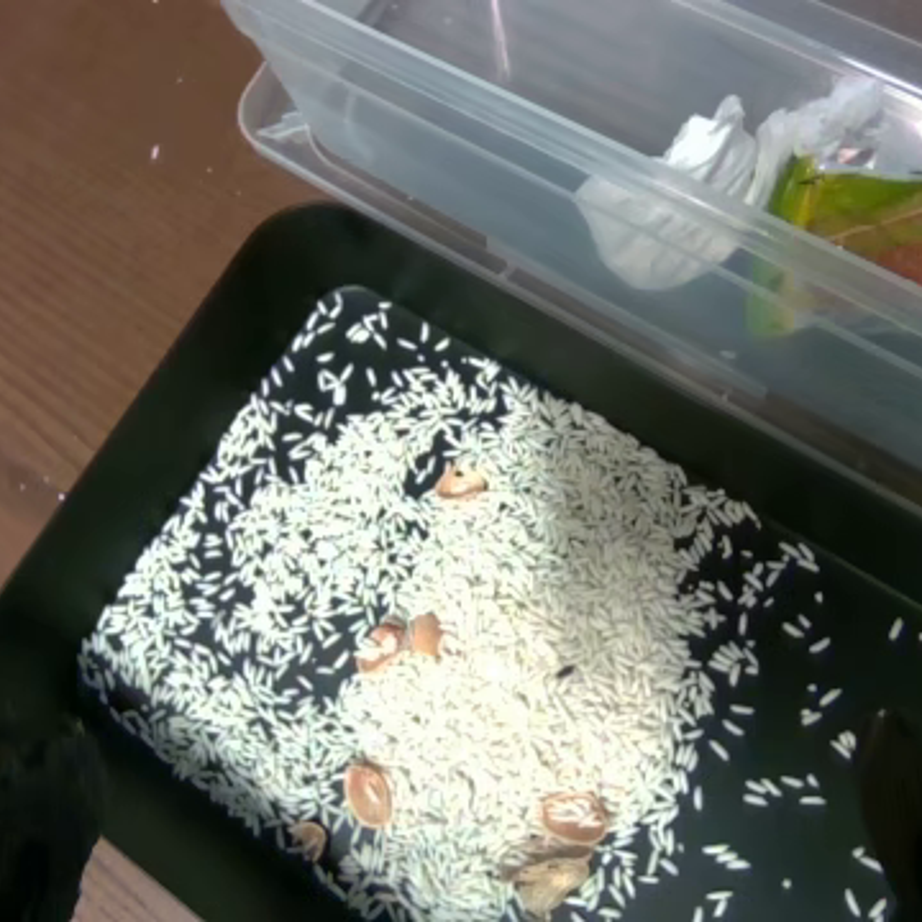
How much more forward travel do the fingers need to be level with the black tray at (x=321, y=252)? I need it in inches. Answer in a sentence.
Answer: For the fingertips to be even with the black tray at (x=321, y=252), the arm must advance 8.0 inches.
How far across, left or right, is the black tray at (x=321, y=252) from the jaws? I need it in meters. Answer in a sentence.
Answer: The left-right offset of the black tray at (x=321, y=252) with respect to the end effector is 0.049 meters to the left.
